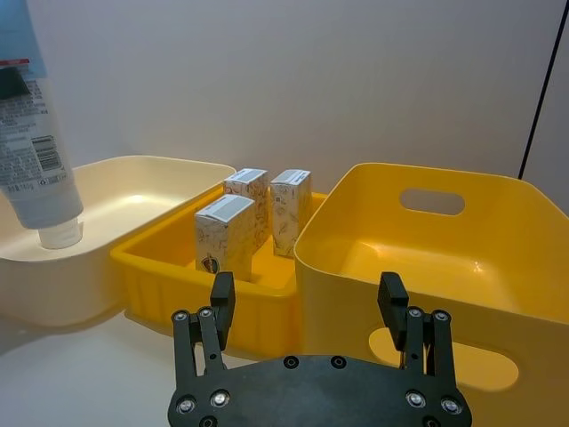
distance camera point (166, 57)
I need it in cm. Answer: 55
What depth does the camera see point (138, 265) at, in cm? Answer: 30
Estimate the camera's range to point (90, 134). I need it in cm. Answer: 67
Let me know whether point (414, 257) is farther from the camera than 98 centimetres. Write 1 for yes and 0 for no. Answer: 0
